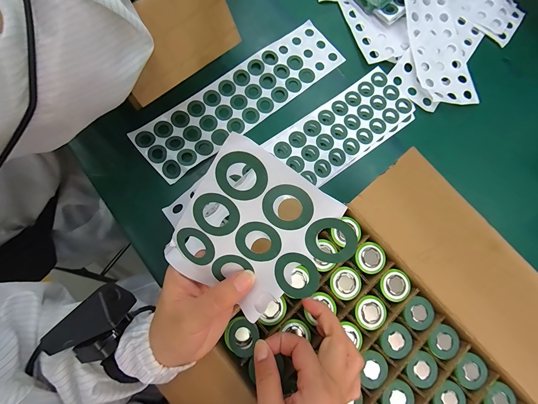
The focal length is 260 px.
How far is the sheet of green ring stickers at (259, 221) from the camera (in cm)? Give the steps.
Endpoints: (211, 164), (349, 259)
Actual span ≈ 11.4 cm
Span in the image = √((349 − 211)² + (259 − 164)²) = 168 px
Distance = focal length × actual span / span in the image = 260 × 11.4 / 168 = 17.6 cm
